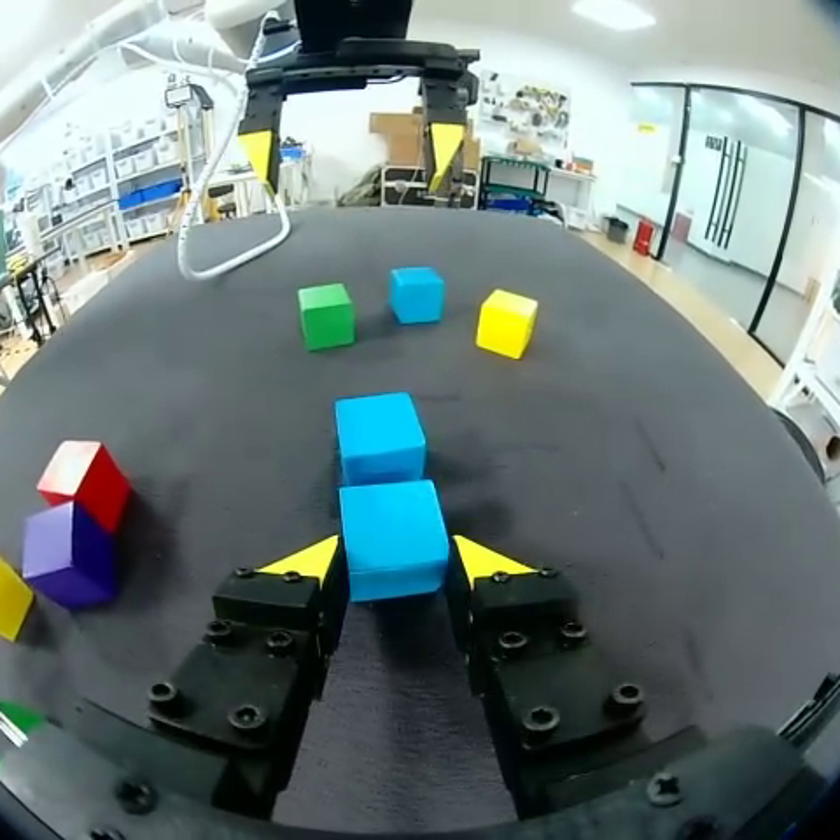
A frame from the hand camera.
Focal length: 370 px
Side to side, the width of the small solid blue cube near column 392, row 529 is about 2.9 centimetres.
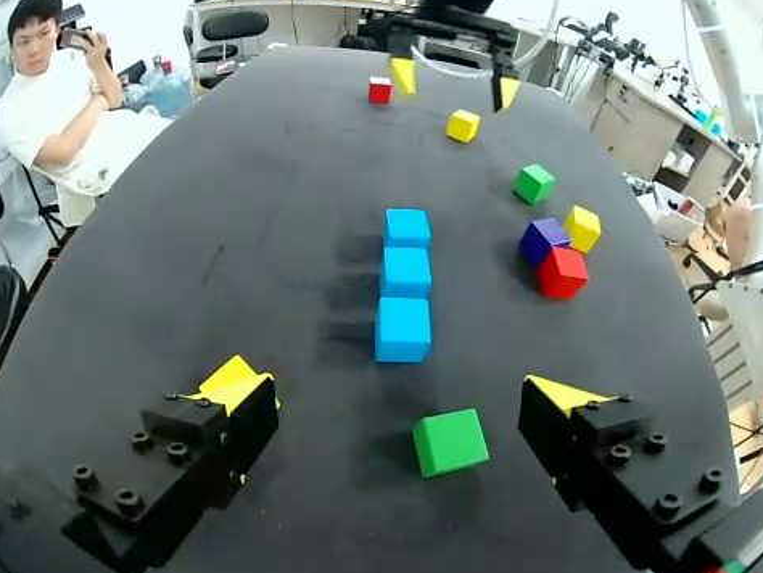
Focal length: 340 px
Side to side, the width of the blue cube near column 401, row 329 is about 3.2 centimetres.
